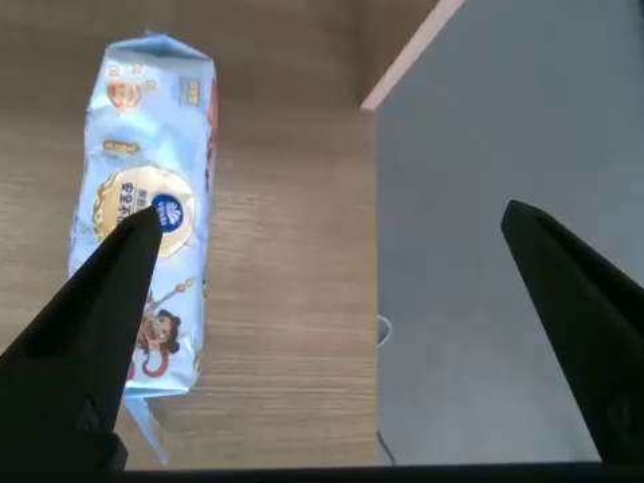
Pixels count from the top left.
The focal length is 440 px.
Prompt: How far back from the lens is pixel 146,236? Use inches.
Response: 4.2 inches

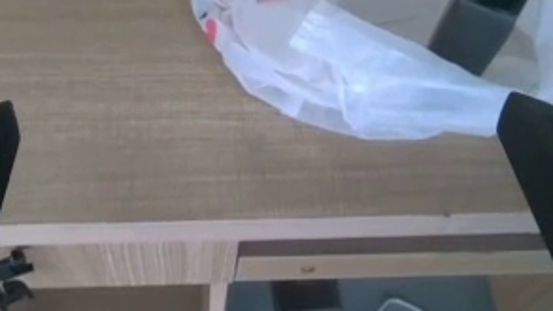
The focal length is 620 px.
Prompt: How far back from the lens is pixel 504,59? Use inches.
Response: 15.3 inches

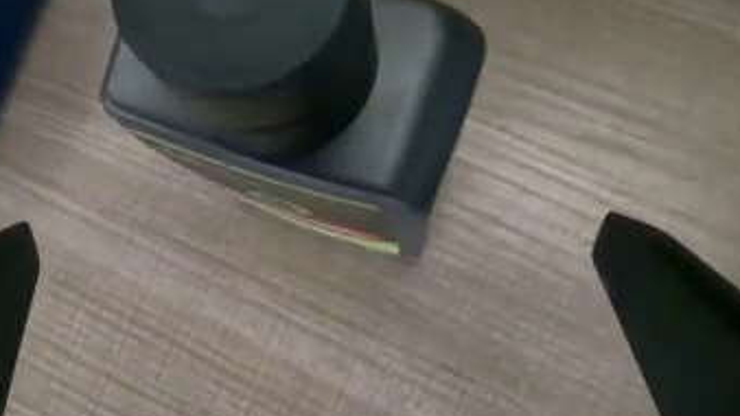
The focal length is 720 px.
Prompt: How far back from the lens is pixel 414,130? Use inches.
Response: 4.6 inches

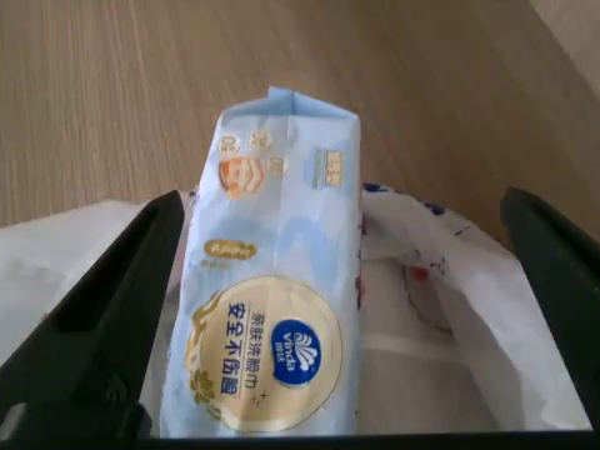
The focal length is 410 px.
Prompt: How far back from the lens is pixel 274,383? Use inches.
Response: 5.5 inches

